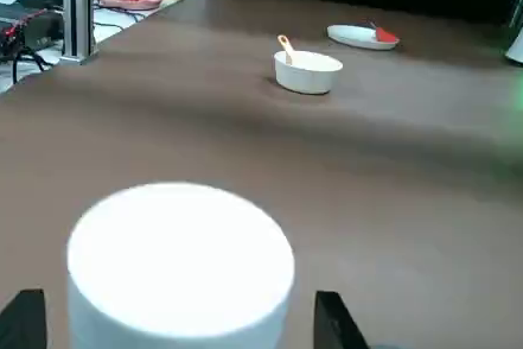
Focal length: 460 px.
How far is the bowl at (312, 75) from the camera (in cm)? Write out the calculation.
Actual size ≈ 10.5 cm
Edge pixels: (275, 73), (338, 73)
Size in the image = 338 - 275 = 63 px
Depth = focal length * actual size / size in the image = 460 * 10.5 / 63 = 76.7 cm
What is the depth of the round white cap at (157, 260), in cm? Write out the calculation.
Actual size ≈ 5.6 cm
Edge pixels: (68, 260), (293, 260)
Size in the image = 293 - 68 = 225 px
Depth = focal length * actual size / size in the image = 460 * 5.6 / 225 = 11.4 cm
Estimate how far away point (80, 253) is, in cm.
11.3
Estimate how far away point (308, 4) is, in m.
1.668
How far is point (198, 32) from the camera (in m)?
1.105
